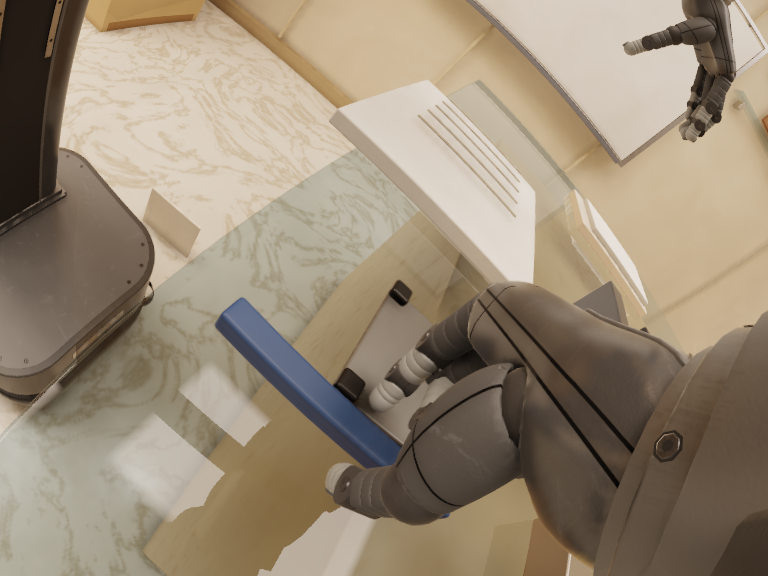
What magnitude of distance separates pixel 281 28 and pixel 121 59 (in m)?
1.038

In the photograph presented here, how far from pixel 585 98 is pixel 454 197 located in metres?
1.718

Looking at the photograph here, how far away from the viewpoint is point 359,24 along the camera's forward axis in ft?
5.827

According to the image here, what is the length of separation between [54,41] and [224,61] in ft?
5.055

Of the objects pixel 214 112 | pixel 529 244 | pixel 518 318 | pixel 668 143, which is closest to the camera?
pixel 518 318

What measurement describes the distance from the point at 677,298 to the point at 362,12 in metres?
2.453

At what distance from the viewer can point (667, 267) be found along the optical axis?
1895 mm

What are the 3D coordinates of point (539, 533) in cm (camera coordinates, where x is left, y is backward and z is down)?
(-9.1, -18.8, 14.4)

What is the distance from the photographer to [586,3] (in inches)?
50.63

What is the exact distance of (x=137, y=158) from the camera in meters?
1.052

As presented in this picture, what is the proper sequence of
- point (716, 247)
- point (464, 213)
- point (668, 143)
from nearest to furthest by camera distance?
point (464, 213) < point (668, 143) < point (716, 247)

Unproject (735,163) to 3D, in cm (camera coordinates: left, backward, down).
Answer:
(-185.7, -142.8, -65.8)

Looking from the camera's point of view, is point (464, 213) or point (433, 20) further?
point (433, 20)

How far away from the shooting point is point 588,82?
4.904 ft

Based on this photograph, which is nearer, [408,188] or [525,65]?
[408,188]

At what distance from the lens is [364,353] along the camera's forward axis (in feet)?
0.590

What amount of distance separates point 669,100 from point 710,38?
1.707 metres

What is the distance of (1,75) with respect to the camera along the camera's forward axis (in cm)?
28.6

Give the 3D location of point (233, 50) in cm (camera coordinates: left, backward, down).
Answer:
(79.3, -171.9, -125.2)

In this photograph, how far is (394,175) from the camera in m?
0.290

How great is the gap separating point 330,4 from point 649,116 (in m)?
1.736

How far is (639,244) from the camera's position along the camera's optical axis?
1900 mm
